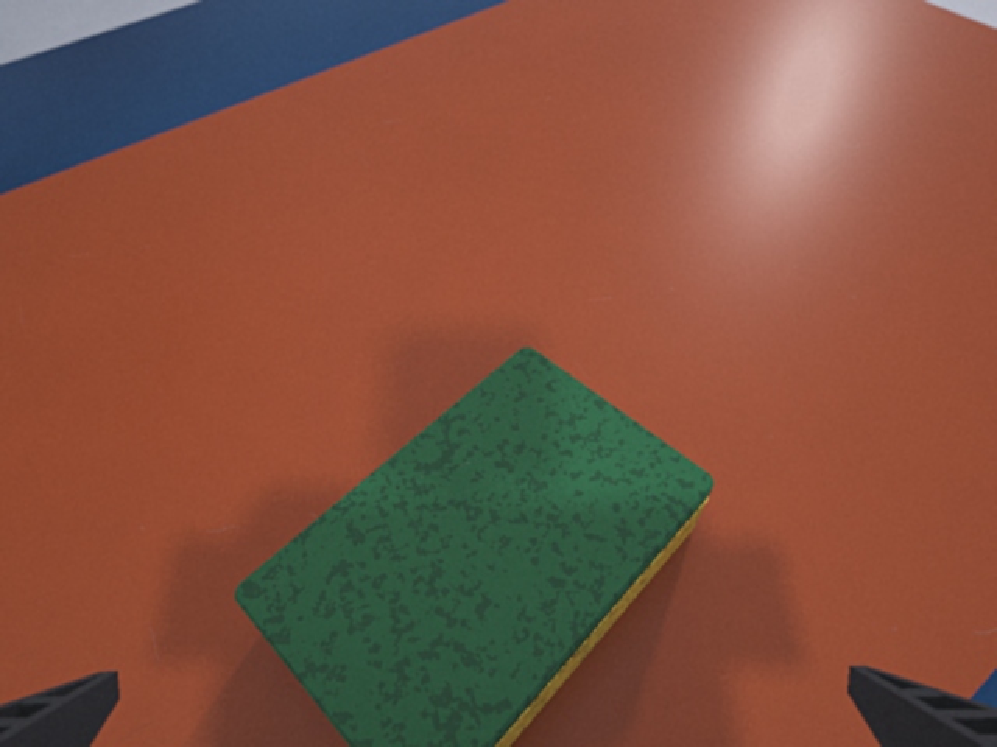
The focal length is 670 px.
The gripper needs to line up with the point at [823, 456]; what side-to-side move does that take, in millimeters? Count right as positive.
+109
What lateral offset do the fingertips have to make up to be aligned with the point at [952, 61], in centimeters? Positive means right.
+25.0
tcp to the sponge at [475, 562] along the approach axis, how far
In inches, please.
2.7
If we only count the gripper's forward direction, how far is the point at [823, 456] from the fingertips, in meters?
0.116
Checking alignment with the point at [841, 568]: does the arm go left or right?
right
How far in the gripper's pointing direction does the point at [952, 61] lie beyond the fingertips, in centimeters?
27.8
